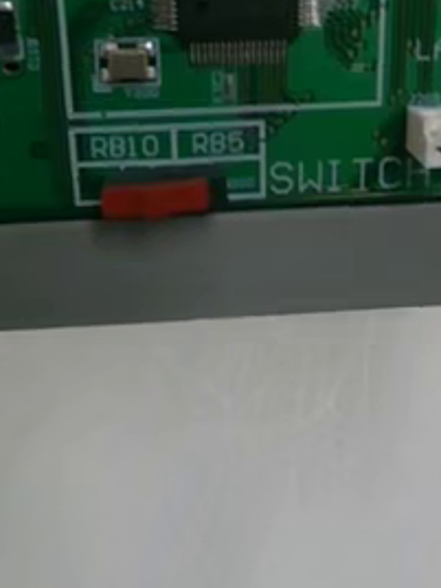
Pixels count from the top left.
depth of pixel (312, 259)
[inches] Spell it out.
three inches
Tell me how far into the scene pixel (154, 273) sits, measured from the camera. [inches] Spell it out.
three inches
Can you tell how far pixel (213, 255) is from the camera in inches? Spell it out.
three inches
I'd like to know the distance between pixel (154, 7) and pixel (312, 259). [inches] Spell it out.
one inch
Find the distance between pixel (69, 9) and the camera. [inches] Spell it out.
three inches
